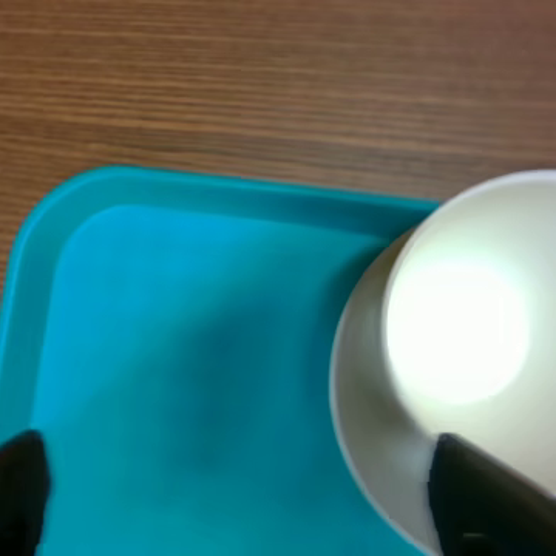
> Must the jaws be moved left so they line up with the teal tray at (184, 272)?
yes
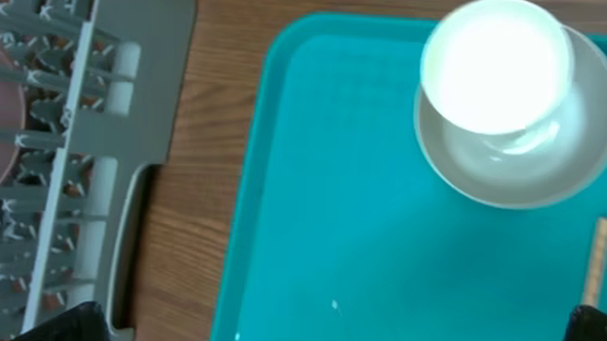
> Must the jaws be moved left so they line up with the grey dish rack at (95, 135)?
yes
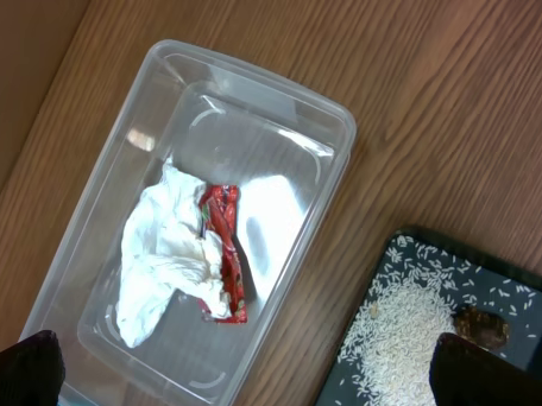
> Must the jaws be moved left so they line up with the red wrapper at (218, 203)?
yes
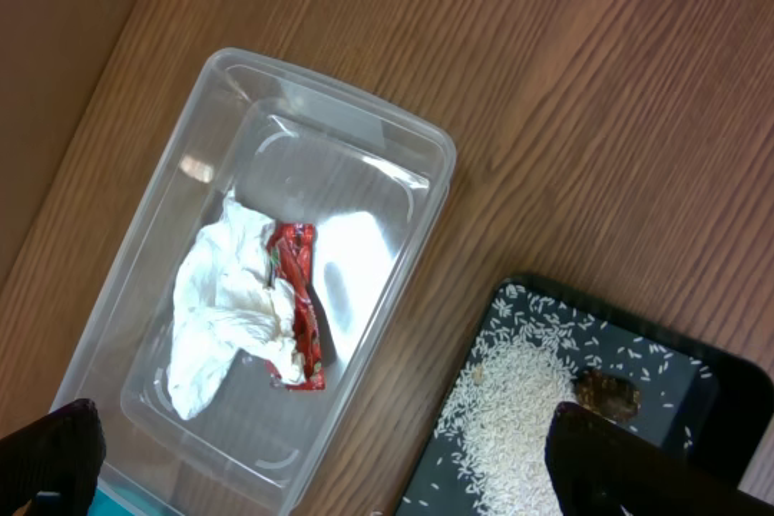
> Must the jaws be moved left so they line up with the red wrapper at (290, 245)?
yes
